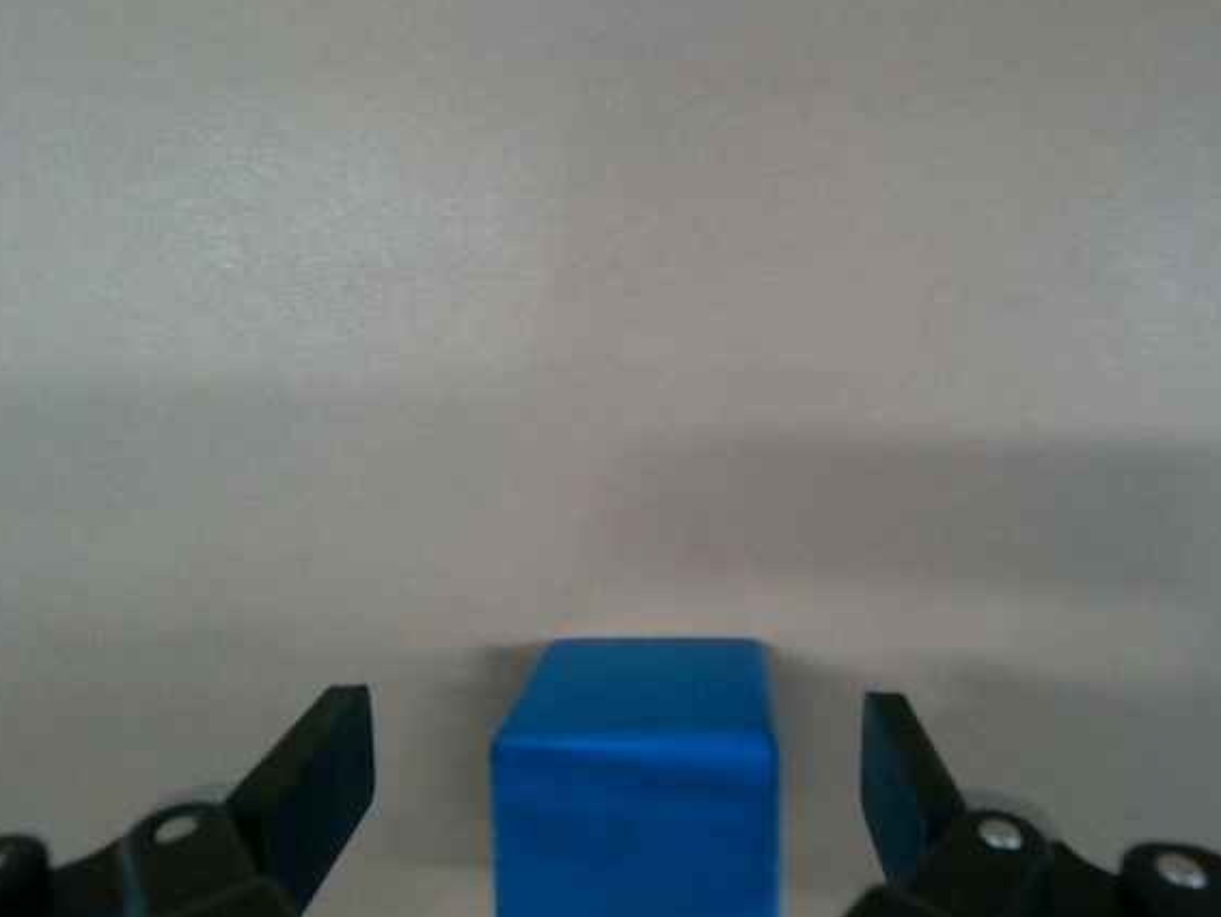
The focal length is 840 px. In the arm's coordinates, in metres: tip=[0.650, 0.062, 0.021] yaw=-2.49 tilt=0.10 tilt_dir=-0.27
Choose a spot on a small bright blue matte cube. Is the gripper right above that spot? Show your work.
Small bright blue matte cube: pixel (635, 777)
Where the gripper would land: (625, 712)
Gap right in the image: about 0.004 m
Gap up in the image: about -0.002 m
Image right, in the arm's axes = (cos(yaw), sin(yaw)) = (cos(-2.49), sin(-2.49)) = (-0.795, -0.606)
Image up, in the arm's axes = (-sin(yaw), cos(yaw)) = (0.606, -0.795)
Move = gap right * image right + gap up * image up = 0.004 * (-0.795, -0.606) + (-0.002) * (0.606, -0.795) = (-0.004, -0.001) m
Goal = tip + move = (0.650, 0.062) + (-0.004, -0.001) = (0.646, 0.061) m
Distance to move = sqrt((-0.004)^2 + (-0.001)^2) = 0.004 m
Lined up (within 0.02 m)? 0.004 < 0.02, so yes
